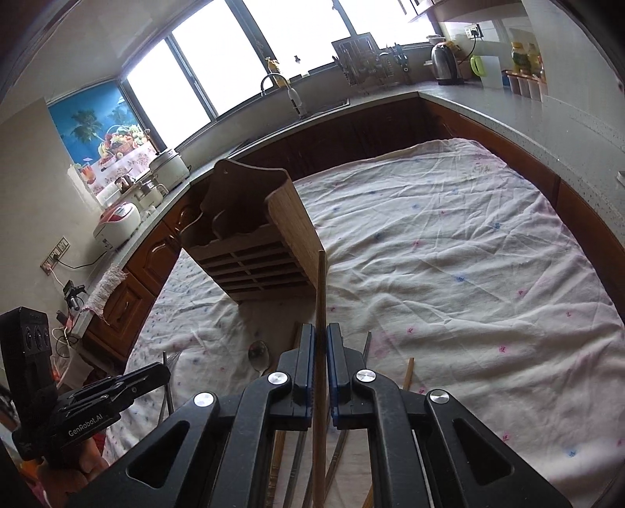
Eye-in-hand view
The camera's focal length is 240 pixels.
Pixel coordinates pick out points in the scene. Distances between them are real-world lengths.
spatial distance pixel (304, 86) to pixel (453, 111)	118.1 centimeters
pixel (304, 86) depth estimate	129.9 centimeters
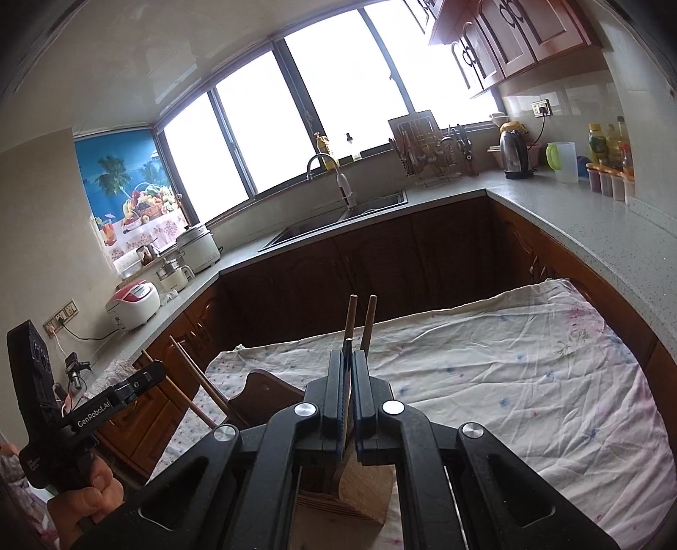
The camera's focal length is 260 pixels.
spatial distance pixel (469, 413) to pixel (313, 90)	202.4 centimeters
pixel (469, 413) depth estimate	25.0 centimeters
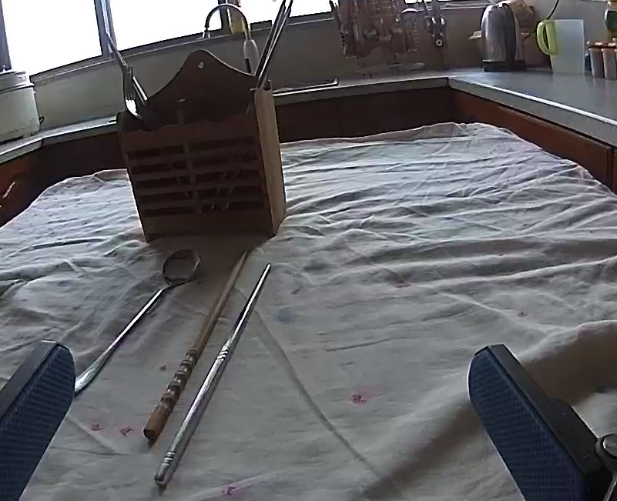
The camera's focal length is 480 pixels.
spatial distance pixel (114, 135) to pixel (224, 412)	141.2 centimeters
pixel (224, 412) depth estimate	21.5 centimeters
